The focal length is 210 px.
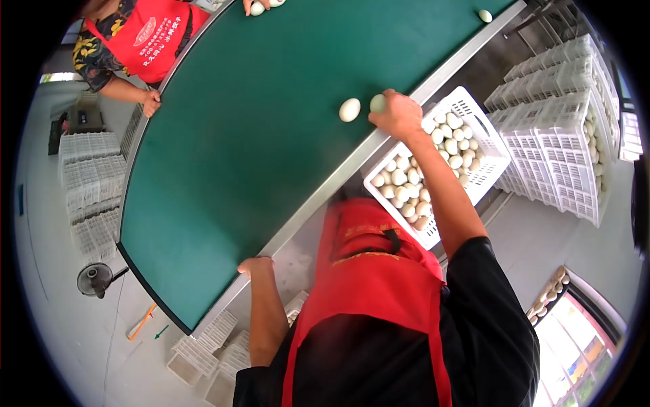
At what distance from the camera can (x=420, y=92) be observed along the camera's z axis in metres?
0.423

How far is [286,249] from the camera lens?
1.470m

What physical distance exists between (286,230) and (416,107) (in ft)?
1.448

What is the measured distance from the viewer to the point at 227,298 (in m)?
0.647

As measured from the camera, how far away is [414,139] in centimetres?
36.6

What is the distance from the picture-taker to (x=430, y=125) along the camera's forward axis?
2.051 ft

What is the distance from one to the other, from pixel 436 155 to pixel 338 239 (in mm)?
336

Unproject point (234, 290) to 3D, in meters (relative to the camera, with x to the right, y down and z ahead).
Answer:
(-0.341, 0.290, 0.633)

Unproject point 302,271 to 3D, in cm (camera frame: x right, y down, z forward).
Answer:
(-23.6, 51.0, 160.5)

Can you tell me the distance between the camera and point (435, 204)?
1.206 feet

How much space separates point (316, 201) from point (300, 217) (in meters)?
0.059

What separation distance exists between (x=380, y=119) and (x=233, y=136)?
427mm

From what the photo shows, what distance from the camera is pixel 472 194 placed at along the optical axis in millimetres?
595

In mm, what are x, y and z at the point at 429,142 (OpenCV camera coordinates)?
(191, -126, 361)

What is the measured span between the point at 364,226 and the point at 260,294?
0.335 metres

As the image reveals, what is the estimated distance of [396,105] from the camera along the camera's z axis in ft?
1.214

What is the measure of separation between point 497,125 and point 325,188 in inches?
39.52

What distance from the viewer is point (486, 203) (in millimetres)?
1204
